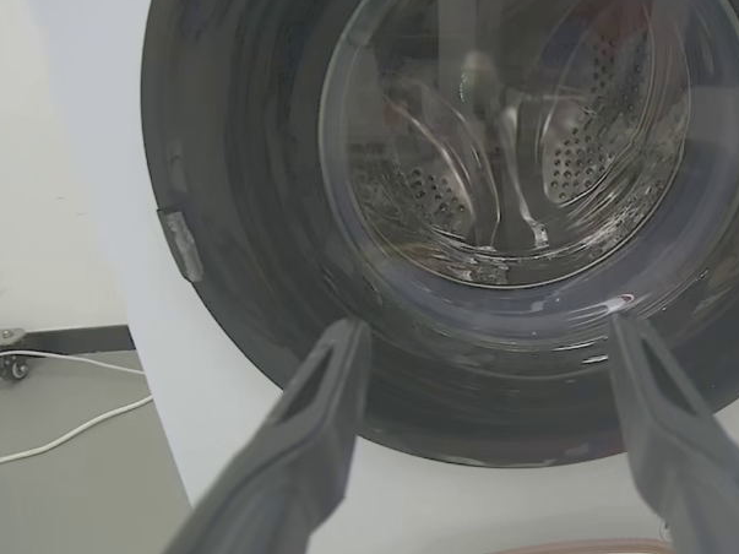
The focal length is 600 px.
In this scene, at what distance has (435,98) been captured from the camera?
0.423 m

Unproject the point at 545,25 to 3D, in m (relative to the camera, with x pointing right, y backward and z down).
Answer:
(0.115, -0.388, -0.168)

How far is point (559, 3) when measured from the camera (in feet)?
1.233

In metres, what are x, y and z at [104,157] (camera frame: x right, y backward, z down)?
(-0.162, -0.424, -0.074)

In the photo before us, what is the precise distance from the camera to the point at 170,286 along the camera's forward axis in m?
0.462

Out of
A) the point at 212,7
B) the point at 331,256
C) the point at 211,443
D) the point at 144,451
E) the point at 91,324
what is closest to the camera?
the point at 212,7

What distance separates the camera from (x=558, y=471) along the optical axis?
526 millimetres

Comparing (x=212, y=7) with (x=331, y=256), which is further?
(x=331, y=256)

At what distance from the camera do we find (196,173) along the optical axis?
392 mm

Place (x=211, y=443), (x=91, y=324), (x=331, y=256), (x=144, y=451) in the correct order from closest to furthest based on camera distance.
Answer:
(x=331, y=256) → (x=211, y=443) → (x=144, y=451) → (x=91, y=324)

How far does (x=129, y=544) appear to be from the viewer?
0.792 meters

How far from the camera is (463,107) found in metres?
0.427

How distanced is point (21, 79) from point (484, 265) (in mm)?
831

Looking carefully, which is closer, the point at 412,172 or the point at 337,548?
the point at 412,172

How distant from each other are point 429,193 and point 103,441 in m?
0.742

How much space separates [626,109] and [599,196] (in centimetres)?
7.1

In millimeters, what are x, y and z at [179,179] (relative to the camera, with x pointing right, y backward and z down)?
(-110, -394, -57)

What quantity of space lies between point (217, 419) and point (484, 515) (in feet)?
0.831

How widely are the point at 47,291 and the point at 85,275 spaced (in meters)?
0.075

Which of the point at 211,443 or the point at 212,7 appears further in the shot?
the point at 211,443

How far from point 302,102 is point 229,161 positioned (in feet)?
0.189

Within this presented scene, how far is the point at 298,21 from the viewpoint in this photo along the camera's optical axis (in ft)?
1.212

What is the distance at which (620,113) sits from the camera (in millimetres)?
417
